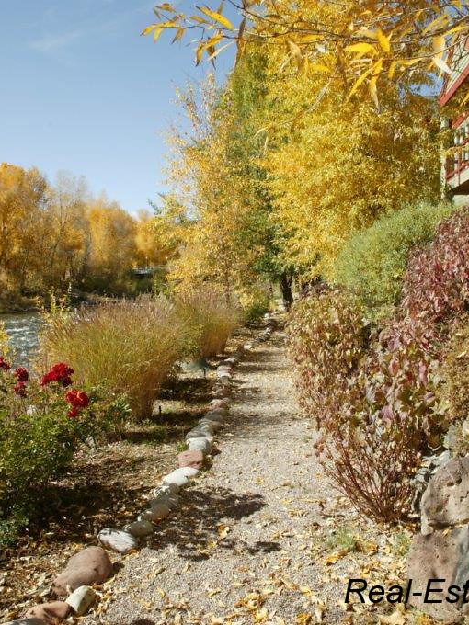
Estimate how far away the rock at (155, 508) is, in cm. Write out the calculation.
Edges: (168, 498), (149, 521)
Physical size ≈ 21.8 cm
Size in pixels = √((168 - 149)² + (521 - 498)²) = 30 px
Focal length ≈ 540 px
Distance = focal length · physical size / size in pixels = 540 · 21.8 / 30 = 392.4 cm
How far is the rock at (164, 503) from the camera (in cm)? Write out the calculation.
Edges: (149, 502), (179, 501)
Physical size ≈ 22.4 cm
Size in pixels = √((179 - 149)² + (502 - 501)²) = 30 px
Distance = focal length · physical size / size in pixels = 540 · 22.4 / 30 = 403.2 cm
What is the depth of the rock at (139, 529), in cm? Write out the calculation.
Edges: (129, 534), (153, 522)
Physical size ≈ 17.7 cm
Size in pixels = √((153 - 129)² + (534 - 522)²) = 27 px
Distance = focal length · physical size / size in pixels = 540 · 17.7 / 27 = 354.0 cm
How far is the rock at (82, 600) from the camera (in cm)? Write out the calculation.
Edges: (70, 607), (94, 589)
Physical size ≈ 16.3 cm
Size in pixels = √((94 - 70)² + (607 - 589)²) = 30 px
Distance = focal length · physical size / size in pixels = 540 · 16.3 / 30 = 293.4 cm
